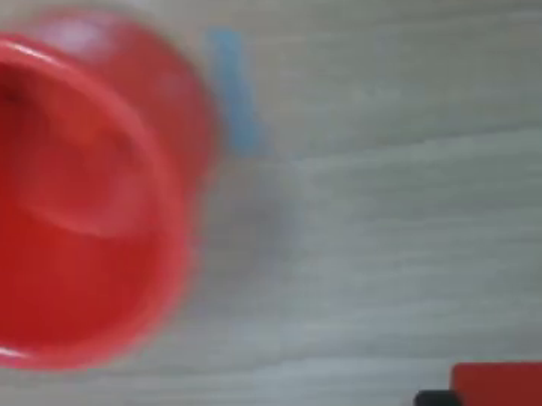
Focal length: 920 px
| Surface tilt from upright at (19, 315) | 1° |
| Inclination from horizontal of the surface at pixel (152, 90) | 81° |
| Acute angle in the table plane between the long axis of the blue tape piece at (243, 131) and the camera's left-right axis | 79° |
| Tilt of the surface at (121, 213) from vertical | 77° |
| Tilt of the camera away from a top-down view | 27° |
